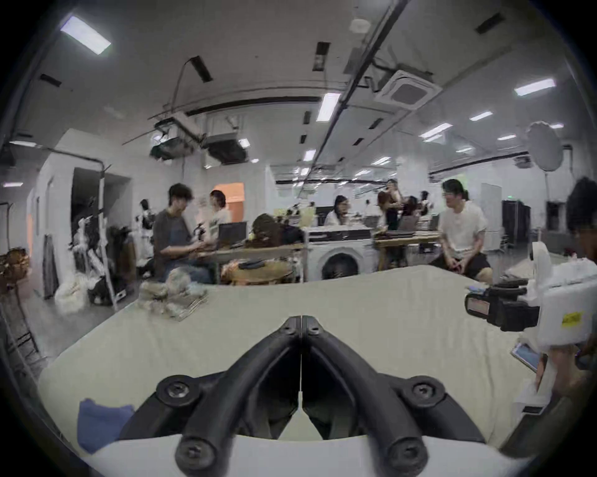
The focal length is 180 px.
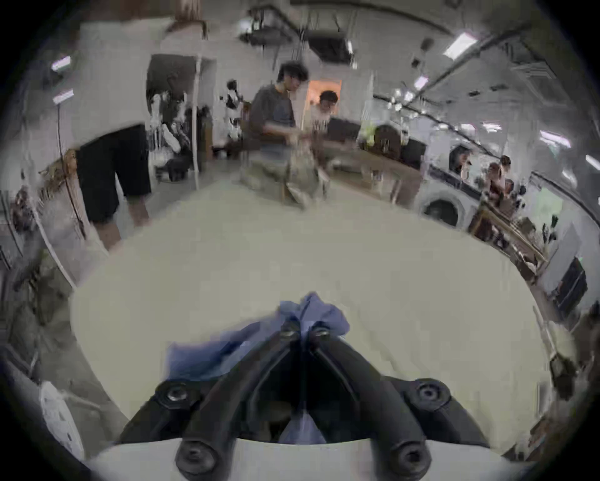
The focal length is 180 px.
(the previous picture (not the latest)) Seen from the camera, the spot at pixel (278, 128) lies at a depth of 22 feet.
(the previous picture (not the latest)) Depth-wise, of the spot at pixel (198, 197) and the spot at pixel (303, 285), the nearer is the spot at pixel (303, 285).
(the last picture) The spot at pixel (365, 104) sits 14 feet from the camera.
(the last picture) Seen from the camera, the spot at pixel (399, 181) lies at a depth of 4 feet.
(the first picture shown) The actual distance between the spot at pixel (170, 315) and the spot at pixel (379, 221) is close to 7 feet.
